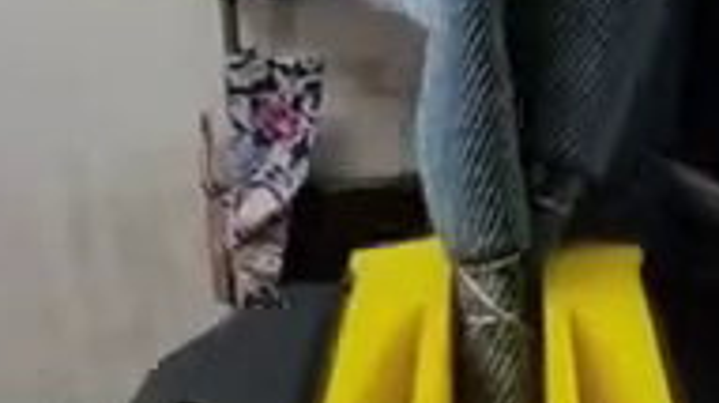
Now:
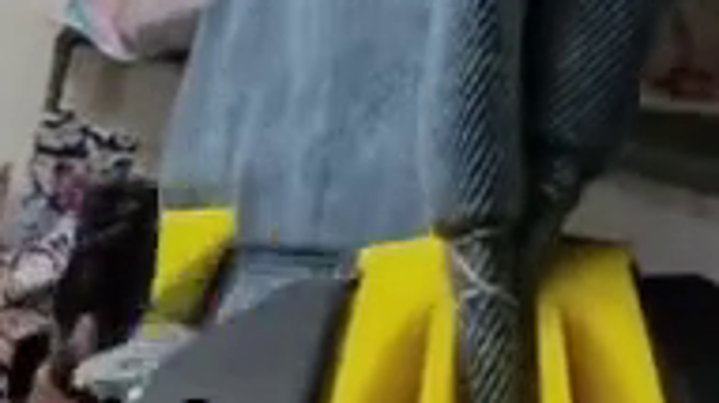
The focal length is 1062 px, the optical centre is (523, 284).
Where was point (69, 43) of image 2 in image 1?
out of view
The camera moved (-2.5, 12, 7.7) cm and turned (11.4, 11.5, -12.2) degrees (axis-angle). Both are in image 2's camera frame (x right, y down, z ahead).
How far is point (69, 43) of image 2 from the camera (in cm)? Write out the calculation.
In image 1: out of view, so can't triangulate
Estimated depth: about 211.9 cm
